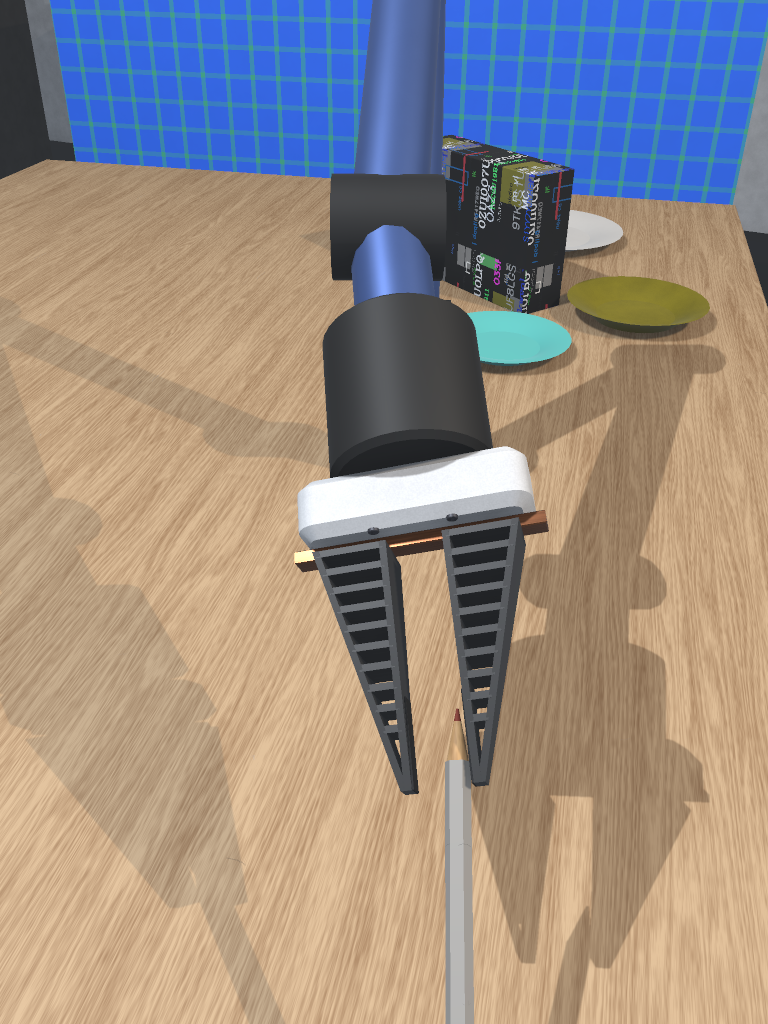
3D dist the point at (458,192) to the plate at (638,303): 244 mm.
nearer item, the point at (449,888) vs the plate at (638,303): The point at (449,888).
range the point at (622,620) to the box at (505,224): 573 mm.
